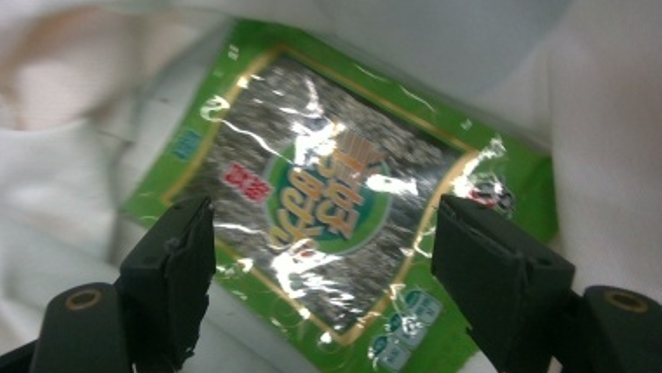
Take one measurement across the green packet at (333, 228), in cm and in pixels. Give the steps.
Physical size ≈ 10.2 cm
Edge pixels: (274, 326), (415, 94)
Apparent size = √((415 − 274)² + (326 − 94)²) = 271 px
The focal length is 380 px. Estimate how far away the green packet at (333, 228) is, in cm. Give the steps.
Distance from the camera = focal length × physical size ÷ apparent size = 380 × 10.2 ÷ 271 = 14.3 cm
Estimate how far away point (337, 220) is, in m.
0.143
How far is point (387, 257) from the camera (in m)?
0.136
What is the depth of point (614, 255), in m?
0.119
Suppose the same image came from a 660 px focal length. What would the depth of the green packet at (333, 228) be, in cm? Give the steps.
Distance from the camera = focal length × physical size ÷ apparent size = 660 × 10.2 ÷ 271 = 24.8 cm
